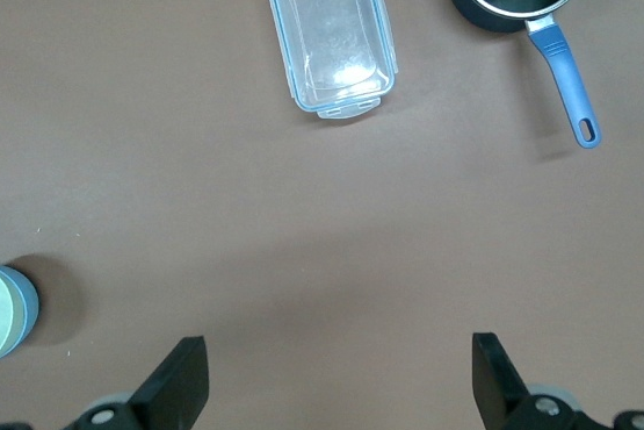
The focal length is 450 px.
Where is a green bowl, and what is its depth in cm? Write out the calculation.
Location: (5, 314)
Opposite edges: (17, 271), (17, 345)
Apparent size = 345 - 271 = 74 px
Actual size ≈ 10.0 cm
Distance = focal length * actual size / apparent size = 450 * 10.0 / 74 = 60.8 cm
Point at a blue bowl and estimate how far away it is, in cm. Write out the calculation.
Location: (33, 309)
Opposite edges: (17, 271), (17, 345)
Apparent size = 345 - 271 = 74 px
Actual size ≈ 10.0 cm
Distance = focal length * actual size / apparent size = 450 * 10.0 / 74 = 60.8 cm
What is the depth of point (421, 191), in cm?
63.8
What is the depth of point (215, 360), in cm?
65.4
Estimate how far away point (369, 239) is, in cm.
64.2
